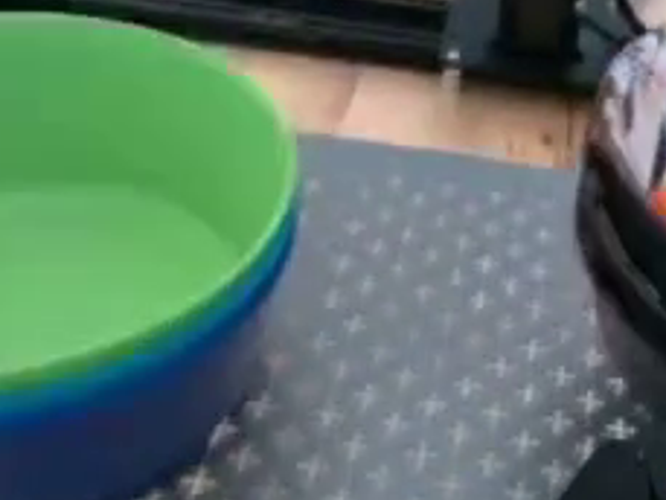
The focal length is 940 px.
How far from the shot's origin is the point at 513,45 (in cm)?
62.2

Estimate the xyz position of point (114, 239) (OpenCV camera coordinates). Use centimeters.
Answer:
(-5.2, -0.2, 25.6)

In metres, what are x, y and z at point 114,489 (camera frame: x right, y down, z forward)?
(-0.045, 0.051, 0.211)

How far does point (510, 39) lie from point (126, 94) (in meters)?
0.416

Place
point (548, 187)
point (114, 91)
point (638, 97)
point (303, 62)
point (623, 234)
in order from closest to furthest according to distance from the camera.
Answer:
point (623, 234), point (638, 97), point (114, 91), point (548, 187), point (303, 62)

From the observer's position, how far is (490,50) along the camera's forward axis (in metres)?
0.625

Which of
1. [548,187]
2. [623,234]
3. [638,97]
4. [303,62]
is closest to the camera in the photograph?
[623,234]

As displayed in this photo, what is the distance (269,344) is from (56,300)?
0.164 feet

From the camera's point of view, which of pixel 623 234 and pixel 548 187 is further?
pixel 548 187

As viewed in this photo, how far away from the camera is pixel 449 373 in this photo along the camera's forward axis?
24.0cm

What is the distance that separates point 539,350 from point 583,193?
0.062 meters

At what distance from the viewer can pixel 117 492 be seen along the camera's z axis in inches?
8.39

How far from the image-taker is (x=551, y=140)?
1.929 ft

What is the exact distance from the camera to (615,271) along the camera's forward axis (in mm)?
179

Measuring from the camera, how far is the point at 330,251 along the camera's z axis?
0.276m

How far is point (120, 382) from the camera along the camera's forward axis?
17.8 centimetres

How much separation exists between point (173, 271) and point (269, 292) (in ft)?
0.178

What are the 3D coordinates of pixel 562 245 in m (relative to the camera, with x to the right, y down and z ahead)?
(0.068, -0.002, 0.274)

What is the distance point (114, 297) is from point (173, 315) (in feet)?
0.218

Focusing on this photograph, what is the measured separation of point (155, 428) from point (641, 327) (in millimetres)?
97

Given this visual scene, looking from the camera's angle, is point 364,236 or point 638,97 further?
point 364,236

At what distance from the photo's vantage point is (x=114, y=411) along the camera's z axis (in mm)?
183

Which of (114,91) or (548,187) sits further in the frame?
(548,187)
